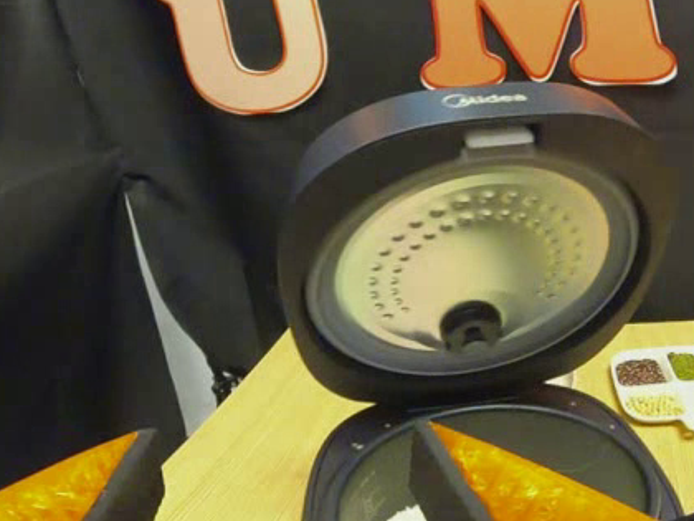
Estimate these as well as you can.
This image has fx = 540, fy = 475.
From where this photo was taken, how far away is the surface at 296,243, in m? Estimated at 0.267 m.
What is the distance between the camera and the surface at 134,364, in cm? I'd estimate 111.5 cm.
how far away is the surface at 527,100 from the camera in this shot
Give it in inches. It's 8.4 in away.
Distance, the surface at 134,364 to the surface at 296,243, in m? They're about 1.002 m apart.
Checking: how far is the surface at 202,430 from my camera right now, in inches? It's 24.7 in away.
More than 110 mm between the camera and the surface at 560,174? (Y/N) Y.
